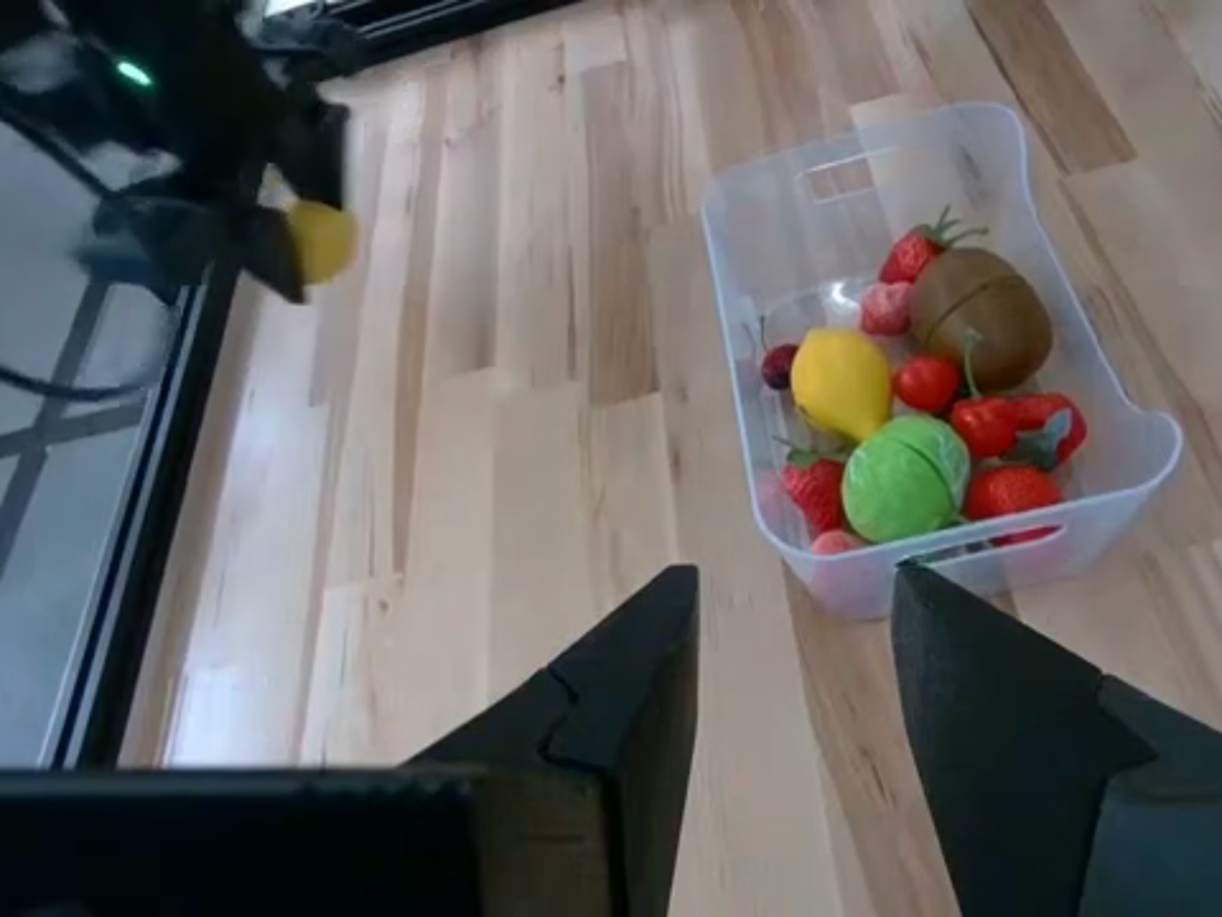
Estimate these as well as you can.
Could you tell me whether the yellow toy lemon @ (x=841, y=365) would fit into a gap 2.9 cm wide? (Y/N)
N

